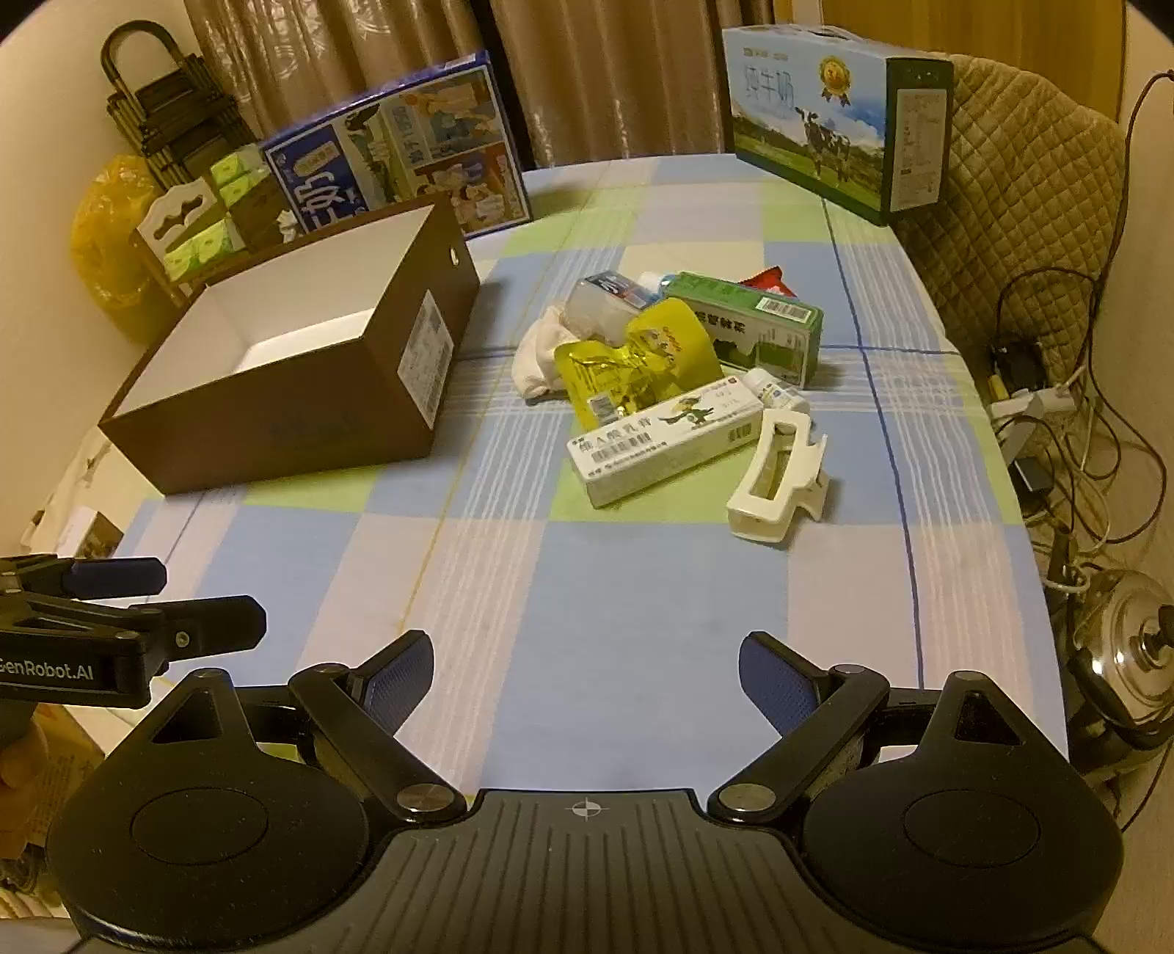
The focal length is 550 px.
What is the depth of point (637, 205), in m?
0.600
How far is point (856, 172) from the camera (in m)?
0.470
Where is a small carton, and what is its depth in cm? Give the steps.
Position in the image: (621, 459)
Edge pixels: (654, 405), (682, 471)
Size in the image = sqrt((682 - 654)^2 + (471 - 405)^2) = 72 px
Actual size: about 4.7 cm
Distance = focal length * actual size / size in the image = 550 * 4.7 / 72 = 35.9 cm
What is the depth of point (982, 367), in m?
0.716
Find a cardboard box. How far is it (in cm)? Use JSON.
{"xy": [841, 114], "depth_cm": 43.2}
